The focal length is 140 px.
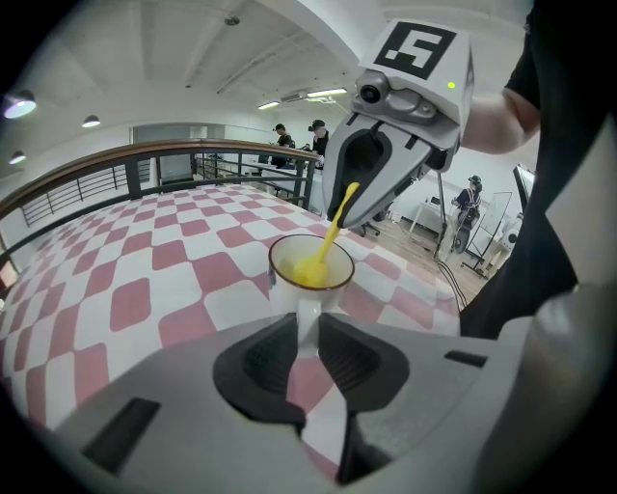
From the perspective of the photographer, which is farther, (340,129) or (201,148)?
(201,148)

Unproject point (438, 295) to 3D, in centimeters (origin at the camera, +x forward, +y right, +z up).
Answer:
(23.9, 28.3, -10.9)

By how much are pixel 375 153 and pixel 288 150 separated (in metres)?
1.020

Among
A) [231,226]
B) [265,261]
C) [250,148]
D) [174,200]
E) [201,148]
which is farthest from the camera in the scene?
[250,148]

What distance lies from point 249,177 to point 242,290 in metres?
0.885

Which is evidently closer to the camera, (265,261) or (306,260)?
(306,260)

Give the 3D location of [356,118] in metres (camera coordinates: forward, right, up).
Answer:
(0.112, 0.050, 0.124)

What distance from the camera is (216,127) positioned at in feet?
12.597

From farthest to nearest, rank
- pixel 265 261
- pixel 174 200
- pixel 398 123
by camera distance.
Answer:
pixel 174 200, pixel 265 261, pixel 398 123

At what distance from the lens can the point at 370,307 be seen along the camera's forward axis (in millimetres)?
201

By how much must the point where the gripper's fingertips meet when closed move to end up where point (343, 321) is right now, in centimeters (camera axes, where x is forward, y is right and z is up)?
(-1.5, 1.9, -0.2)

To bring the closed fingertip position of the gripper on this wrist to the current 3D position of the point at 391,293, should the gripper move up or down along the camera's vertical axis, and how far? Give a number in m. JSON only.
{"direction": "down", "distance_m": 0.035}

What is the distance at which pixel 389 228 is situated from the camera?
9.726 ft

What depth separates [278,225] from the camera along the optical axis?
376 mm

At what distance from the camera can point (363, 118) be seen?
0.107 metres

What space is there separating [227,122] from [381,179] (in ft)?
21.132

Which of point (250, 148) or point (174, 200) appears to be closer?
point (174, 200)

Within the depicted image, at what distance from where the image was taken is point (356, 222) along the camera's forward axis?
126 mm

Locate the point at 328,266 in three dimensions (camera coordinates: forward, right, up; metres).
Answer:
(0.152, 0.024, -0.023)

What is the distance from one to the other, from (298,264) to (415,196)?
4403mm

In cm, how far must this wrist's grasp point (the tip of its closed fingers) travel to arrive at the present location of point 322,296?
1.3

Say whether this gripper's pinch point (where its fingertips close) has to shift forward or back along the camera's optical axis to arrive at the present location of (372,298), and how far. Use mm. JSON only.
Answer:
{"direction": "forward", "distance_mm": 107}

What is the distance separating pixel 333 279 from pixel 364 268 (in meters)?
0.167

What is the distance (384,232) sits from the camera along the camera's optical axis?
268.3 centimetres

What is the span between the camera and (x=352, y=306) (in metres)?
0.199

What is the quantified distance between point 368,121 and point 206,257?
29.4cm

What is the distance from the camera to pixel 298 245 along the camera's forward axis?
0.515 feet
